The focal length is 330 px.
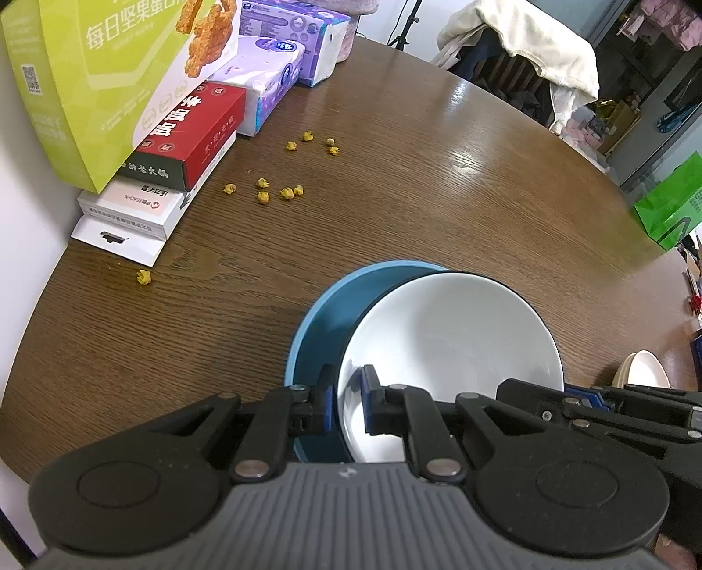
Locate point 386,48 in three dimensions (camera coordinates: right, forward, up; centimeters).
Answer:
(7.4, 51.5, 48.7)

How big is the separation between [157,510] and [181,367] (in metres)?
0.17

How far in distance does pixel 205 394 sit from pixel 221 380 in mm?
15

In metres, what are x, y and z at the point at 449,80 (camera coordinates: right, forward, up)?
(0.195, 0.518, 0.413)

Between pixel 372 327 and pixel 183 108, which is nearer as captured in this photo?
pixel 372 327

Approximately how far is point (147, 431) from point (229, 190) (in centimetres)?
23.8

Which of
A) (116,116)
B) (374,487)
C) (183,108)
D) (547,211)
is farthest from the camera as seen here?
(547,211)

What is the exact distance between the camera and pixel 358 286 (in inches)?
6.91

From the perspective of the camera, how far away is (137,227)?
213 mm

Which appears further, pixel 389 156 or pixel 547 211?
pixel 547 211

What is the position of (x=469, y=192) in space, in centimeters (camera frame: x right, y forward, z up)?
(14.2, 35.9, 11.9)

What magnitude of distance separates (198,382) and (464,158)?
0.40 metres

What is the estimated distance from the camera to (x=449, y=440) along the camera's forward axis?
0.07 meters

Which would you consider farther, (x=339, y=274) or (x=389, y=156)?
(x=389, y=156)

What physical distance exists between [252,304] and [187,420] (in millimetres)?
157

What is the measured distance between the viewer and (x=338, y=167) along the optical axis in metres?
0.31

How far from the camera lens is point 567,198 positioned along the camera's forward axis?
453 millimetres

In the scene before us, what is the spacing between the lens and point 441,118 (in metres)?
0.42

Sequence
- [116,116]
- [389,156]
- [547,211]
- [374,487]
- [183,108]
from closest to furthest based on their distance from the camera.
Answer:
[374,487], [116,116], [183,108], [389,156], [547,211]

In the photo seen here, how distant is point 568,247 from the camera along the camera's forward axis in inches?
15.11

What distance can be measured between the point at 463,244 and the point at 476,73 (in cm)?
119.3

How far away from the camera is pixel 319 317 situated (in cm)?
16.2

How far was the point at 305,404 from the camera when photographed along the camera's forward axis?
99mm
